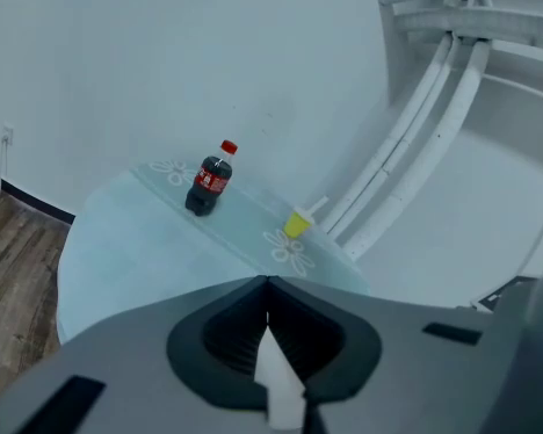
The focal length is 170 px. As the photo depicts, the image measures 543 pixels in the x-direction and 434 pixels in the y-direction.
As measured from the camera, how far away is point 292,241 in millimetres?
512

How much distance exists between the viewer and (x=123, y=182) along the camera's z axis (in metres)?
0.27

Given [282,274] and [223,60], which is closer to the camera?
[282,274]

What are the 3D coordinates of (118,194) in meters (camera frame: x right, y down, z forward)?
(-0.263, -0.032, 0.240)

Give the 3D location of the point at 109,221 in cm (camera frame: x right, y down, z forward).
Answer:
(-23.2, 1.3, 19.7)

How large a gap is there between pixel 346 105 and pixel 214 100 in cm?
69.5

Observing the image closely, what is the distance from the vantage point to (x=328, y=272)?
490 mm

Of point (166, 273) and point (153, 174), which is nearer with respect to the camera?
point (166, 273)

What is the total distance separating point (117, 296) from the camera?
0.14 m

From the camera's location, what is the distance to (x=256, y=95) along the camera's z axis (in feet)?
2.13

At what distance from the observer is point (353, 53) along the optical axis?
63.4 cm

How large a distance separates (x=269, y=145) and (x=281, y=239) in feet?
1.74

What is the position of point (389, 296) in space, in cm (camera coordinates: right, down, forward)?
(52.7, 36.8, 69.4)

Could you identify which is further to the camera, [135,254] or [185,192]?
[185,192]

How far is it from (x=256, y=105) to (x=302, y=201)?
2.076 feet

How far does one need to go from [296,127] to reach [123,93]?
79.2cm

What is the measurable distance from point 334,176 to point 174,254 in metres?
1.04

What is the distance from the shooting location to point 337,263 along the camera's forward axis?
1.871 ft

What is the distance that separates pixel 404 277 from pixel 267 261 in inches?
27.04

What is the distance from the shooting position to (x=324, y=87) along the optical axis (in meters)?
0.71

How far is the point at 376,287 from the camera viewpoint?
2.460 feet

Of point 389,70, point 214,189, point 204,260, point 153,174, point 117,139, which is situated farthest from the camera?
point 389,70

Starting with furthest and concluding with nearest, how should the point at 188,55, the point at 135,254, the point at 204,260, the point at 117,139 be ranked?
the point at 117,139, the point at 188,55, the point at 204,260, the point at 135,254
